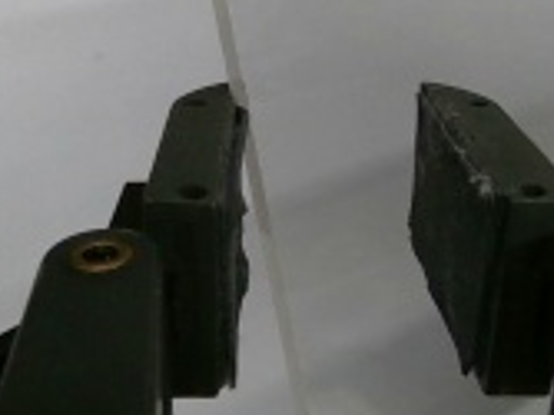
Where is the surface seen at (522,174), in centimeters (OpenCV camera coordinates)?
(2.9, -0.4, 8.5)

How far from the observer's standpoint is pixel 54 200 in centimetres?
24.4

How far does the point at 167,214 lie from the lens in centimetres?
8.0

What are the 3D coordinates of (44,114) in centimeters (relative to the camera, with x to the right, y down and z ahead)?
(-8.3, -3.3, 25.5)

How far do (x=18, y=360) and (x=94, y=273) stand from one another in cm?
1.3

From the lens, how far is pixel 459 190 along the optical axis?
0.296 ft

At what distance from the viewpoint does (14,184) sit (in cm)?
24.2

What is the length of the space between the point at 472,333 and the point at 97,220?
180 mm

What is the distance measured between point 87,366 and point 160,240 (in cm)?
2.3

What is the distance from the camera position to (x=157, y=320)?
0.216 ft

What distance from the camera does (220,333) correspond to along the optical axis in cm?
8.5

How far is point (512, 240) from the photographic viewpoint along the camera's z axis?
0.081m

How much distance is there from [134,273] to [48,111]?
0.201 meters

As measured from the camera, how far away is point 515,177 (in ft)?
0.276

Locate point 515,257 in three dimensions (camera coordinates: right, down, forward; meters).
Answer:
(0.027, 0.006, 0.082)

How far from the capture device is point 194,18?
0.951ft

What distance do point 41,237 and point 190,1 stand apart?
0.117m
